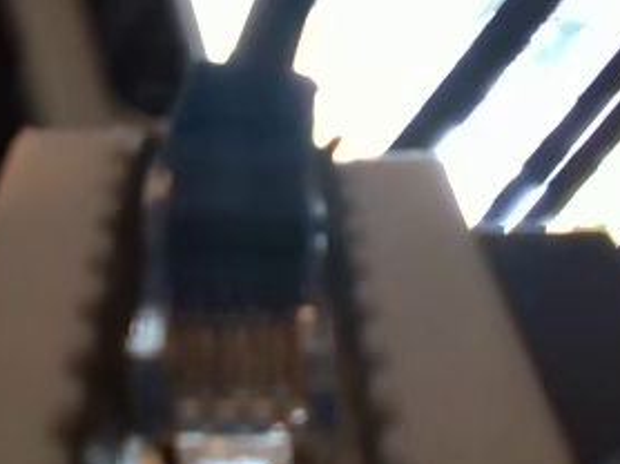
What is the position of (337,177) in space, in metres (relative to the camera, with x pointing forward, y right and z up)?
(0.111, 0.002, 0.004)

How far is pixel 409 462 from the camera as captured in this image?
0.252 feet

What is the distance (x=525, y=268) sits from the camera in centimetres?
9.7

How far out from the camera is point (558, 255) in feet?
0.325

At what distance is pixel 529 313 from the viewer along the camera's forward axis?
3.60 inches

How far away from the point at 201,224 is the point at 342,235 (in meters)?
0.012

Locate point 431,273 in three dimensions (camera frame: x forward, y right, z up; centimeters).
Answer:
(9.6, 0.9, -0.3)

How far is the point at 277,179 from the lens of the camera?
0.364 feet

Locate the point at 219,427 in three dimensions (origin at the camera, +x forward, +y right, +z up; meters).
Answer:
(0.101, -0.007, -0.014)

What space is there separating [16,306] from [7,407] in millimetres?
11

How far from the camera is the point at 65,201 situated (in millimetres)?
104

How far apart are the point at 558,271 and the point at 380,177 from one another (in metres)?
0.019

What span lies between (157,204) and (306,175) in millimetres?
13

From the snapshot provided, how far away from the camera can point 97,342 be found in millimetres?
87

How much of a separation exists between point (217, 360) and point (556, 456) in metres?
0.032

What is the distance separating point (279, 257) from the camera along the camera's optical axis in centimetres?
10.7

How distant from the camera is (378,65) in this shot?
349.2 cm
